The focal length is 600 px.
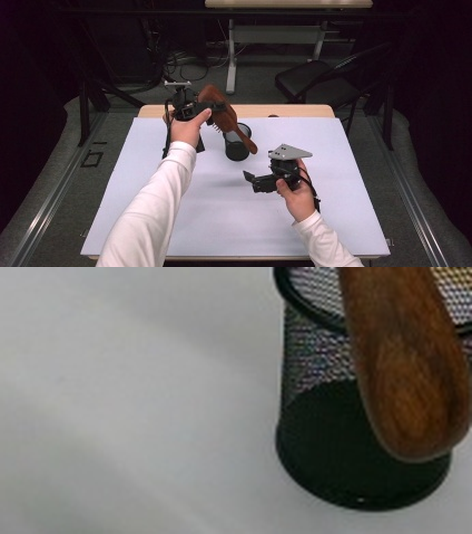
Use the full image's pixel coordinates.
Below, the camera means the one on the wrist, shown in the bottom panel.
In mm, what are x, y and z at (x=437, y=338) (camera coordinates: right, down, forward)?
(49, -15, 149)

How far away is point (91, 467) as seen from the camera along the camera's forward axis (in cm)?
28.5

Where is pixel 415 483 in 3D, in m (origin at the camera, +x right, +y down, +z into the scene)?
(0.077, 0.036, 0.260)

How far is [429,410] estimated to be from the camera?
0.490 feet

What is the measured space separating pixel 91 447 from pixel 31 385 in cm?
6.5

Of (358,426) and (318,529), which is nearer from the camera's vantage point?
(358,426)

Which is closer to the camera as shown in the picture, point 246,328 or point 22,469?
point 22,469

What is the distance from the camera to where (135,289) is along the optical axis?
402 millimetres

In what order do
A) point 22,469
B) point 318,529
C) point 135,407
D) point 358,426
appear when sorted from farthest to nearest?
point 135,407 → point 22,469 → point 318,529 → point 358,426

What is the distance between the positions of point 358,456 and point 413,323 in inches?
4.29

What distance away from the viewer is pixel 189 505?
268 millimetres

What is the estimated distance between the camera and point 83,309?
38.7cm

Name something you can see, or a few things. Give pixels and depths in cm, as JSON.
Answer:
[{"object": "cup", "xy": [348, 447], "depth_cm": 24.6}]

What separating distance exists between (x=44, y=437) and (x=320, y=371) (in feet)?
0.504

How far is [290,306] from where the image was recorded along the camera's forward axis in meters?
0.215

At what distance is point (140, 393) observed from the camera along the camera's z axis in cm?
32.6

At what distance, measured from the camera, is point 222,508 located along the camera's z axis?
26.6cm

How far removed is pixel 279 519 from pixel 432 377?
13.1 centimetres
